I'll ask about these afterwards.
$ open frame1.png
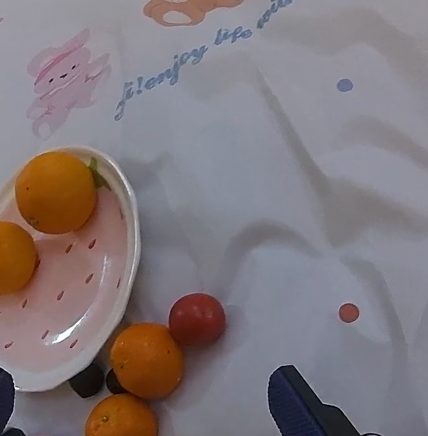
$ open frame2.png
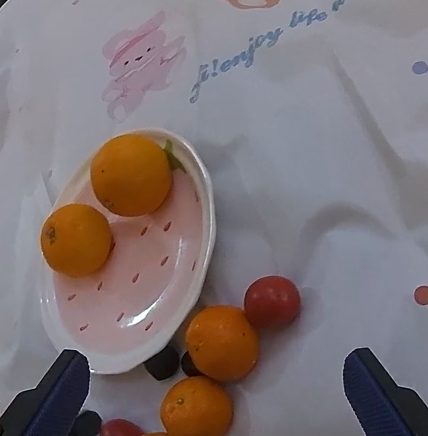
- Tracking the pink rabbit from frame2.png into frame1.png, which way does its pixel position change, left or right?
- Left.
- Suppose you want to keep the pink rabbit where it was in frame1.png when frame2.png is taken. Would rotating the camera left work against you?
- Yes.
